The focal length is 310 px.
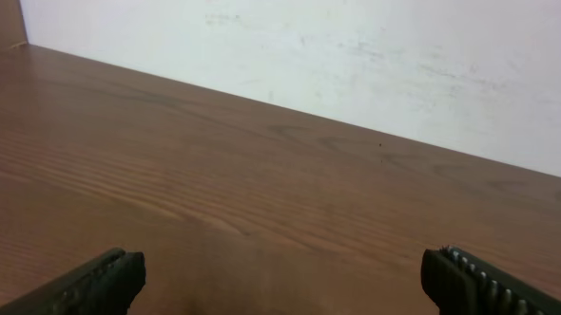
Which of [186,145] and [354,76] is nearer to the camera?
[186,145]

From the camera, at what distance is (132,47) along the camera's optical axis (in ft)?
1.930

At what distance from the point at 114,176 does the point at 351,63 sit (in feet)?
1.398

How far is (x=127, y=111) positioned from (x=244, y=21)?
0.251 meters

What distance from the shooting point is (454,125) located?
0.598 meters

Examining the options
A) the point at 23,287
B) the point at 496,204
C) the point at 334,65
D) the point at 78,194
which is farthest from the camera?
the point at 334,65

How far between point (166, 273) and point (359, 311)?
170mm

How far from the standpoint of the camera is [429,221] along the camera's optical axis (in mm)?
397

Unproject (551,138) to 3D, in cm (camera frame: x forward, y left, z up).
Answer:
(59.3, -53.3, 3.6)

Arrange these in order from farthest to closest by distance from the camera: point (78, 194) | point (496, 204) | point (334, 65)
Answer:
point (334, 65) → point (496, 204) → point (78, 194)

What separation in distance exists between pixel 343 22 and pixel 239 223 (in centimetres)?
39.2

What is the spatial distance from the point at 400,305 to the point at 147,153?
0.336m

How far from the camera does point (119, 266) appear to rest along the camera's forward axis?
84 millimetres

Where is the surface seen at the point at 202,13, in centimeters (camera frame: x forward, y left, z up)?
(54.4, 13.8, 25.5)

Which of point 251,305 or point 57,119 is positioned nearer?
point 251,305

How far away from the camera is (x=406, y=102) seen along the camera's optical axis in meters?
0.585

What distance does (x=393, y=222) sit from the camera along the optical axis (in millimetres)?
380

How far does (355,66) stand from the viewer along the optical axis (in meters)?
0.562

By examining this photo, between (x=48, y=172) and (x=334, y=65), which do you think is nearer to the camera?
(x=48, y=172)

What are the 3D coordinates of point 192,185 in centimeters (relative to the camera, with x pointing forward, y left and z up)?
(36.4, 10.3, -3.3)

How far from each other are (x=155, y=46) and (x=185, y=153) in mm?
286

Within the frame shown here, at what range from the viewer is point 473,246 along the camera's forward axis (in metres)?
0.372

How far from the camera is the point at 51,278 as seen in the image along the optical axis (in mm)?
239
